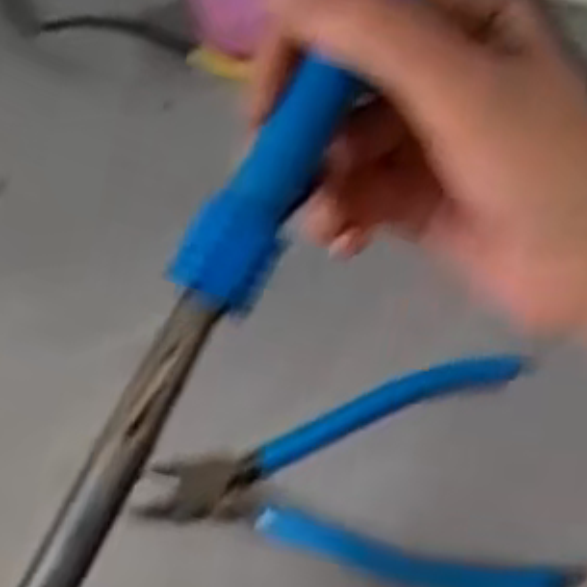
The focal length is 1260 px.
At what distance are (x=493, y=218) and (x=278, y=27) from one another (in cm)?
7.7

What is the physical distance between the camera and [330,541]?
17.13 inches

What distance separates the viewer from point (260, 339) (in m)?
0.494

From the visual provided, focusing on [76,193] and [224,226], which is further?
[76,193]

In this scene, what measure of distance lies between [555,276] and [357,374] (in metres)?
0.175

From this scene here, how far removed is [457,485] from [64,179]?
23.7 cm

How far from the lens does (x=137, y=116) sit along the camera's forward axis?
589mm

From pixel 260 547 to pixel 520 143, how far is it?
0.179 meters

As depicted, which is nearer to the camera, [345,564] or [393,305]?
[345,564]

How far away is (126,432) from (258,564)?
12.4cm

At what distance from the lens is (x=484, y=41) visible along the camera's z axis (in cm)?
34.0

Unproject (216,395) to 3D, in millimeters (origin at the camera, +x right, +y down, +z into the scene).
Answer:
(-31, 41, 504)

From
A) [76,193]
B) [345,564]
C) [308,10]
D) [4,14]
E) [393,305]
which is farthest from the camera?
[4,14]

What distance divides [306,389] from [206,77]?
0.182 m

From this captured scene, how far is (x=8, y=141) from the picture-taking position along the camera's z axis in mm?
597

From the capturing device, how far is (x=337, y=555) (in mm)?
433

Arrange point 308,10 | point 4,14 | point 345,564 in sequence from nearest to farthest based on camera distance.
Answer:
point 308,10 → point 345,564 → point 4,14

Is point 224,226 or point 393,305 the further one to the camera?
point 393,305

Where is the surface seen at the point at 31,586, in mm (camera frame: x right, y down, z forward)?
(-69, 77, 331)

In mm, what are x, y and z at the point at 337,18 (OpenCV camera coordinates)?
(11, -69, 323)

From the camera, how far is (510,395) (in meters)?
0.472

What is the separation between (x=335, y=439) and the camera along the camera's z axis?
0.462 meters

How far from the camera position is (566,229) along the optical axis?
13.55 inches
